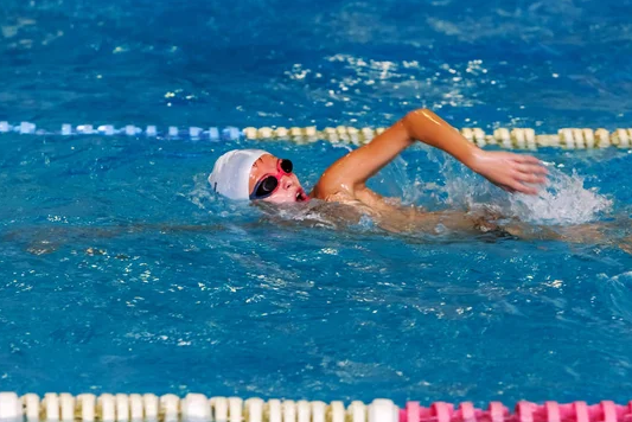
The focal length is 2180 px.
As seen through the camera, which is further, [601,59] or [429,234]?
[601,59]

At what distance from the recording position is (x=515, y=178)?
804cm

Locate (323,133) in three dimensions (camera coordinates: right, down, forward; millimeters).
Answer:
(39, -423, 11884)

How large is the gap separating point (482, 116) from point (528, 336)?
5.19 m

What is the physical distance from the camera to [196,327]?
7480mm

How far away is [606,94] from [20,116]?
351 centimetres

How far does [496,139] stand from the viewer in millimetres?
11718

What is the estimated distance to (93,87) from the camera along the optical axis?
13270 millimetres

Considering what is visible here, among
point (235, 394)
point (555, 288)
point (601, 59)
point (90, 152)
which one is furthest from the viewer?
point (601, 59)

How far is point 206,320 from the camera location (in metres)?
7.59

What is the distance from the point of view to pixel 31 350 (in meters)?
7.21

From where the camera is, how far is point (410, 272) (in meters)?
8.35

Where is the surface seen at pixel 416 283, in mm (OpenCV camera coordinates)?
(376, 272, 8132)

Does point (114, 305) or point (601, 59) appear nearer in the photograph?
point (114, 305)

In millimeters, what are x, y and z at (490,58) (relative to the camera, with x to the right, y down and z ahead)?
(1127, -985, 14102)

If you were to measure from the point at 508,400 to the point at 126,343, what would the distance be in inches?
54.5

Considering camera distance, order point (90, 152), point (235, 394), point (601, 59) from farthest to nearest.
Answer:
point (601, 59) > point (90, 152) > point (235, 394)

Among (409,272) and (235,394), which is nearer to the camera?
(235,394)

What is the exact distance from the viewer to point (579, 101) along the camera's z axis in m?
12.9

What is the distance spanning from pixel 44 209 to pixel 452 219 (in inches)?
74.4

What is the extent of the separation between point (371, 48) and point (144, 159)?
12.0 ft

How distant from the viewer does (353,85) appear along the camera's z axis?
13.4 m

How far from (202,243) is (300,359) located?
1.89m
